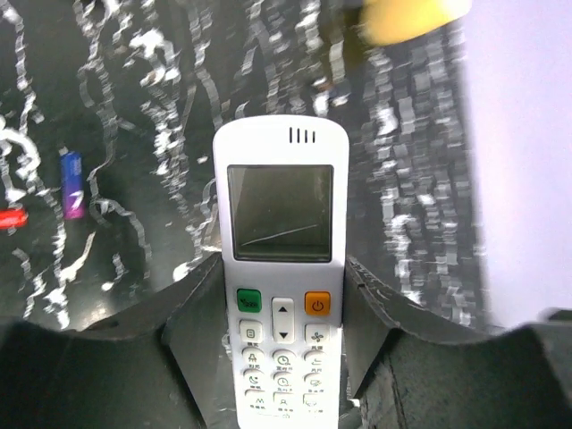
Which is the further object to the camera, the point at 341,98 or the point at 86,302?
the point at 341,98

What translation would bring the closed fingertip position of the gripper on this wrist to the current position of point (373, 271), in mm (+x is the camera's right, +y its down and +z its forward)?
(110, 48, 291)

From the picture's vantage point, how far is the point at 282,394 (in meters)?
0.144

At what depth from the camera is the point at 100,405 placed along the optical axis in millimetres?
50

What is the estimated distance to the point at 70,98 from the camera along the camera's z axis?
24.3 centimetres

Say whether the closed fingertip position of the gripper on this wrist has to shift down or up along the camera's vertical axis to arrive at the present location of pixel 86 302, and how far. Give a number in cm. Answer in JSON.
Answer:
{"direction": "down", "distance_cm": 4.0}

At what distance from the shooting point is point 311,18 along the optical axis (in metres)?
0.402

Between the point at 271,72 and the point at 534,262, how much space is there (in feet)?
1.932

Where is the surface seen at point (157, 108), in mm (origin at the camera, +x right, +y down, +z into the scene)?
(-105, -89, 282)

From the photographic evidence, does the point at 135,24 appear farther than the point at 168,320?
Yes

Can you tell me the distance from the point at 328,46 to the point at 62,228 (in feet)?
1.134

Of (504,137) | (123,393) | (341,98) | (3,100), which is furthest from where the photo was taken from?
(504,137)

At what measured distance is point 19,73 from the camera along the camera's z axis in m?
0.226

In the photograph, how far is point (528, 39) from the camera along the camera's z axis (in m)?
0.614

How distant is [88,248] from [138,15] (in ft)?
0.619

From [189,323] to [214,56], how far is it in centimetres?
29.4

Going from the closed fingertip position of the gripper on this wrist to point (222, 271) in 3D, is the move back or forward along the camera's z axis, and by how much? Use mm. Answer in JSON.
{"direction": "back", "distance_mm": 24}

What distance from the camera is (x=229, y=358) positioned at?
0.306m

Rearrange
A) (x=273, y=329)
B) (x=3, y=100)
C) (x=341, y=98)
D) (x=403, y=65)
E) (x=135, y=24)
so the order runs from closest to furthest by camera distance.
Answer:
(x=273, y=329), (x=3, y=100), (x=135, y=24), (x=341, y=98), (x=403, y=65)

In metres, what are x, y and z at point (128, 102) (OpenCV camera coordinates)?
(-0.123, -0.089, 0.268)

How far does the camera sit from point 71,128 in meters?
0.242

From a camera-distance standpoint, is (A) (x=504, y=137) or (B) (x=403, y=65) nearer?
(B) (x=403, y=65)

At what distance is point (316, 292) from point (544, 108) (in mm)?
683

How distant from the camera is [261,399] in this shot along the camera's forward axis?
14.5 centimetres

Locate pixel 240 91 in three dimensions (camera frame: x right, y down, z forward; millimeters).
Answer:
(-45, -121, 334)

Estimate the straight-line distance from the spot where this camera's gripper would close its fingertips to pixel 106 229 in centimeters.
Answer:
16.6

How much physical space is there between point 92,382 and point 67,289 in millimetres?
224
